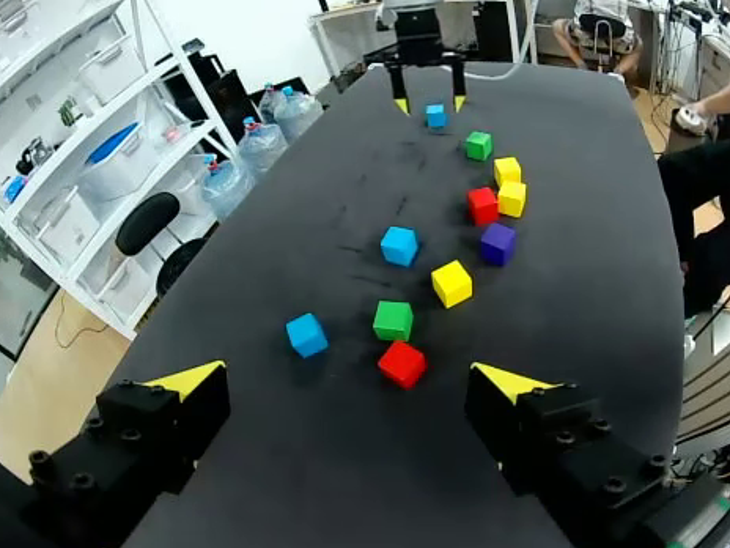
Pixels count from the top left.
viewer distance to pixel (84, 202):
102.5 cm.
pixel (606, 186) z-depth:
36.1 cm.
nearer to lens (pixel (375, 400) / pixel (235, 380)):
Pixel (375, 400).
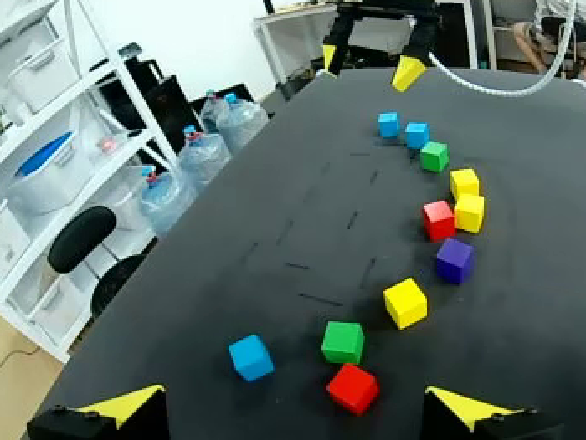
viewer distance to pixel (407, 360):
28.9 cm.
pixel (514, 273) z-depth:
31.4 cm.
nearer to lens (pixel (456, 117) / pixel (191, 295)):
Pixel (191, 295).
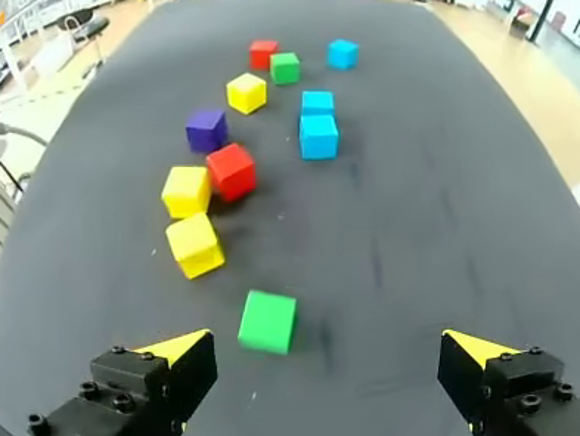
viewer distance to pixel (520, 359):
6.0 cm.
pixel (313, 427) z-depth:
16.4 cm.
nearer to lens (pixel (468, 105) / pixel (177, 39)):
Pixel (468, 105).
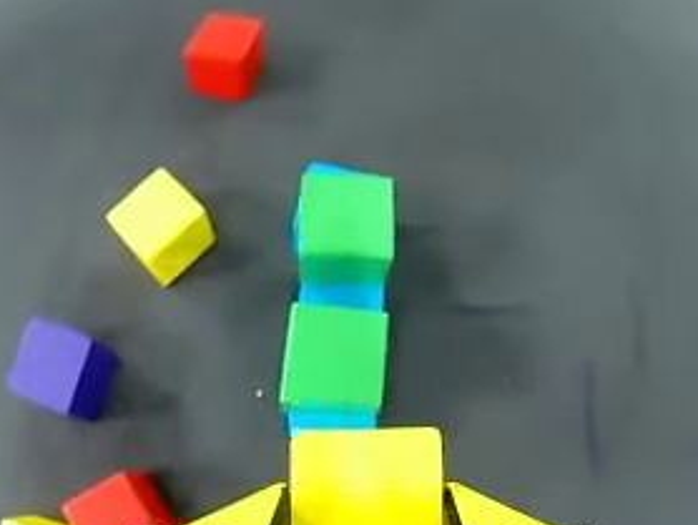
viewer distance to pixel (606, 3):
31.9 cm.
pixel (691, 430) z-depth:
20.8 cm.
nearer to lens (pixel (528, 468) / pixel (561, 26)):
Pixel (528, 468).
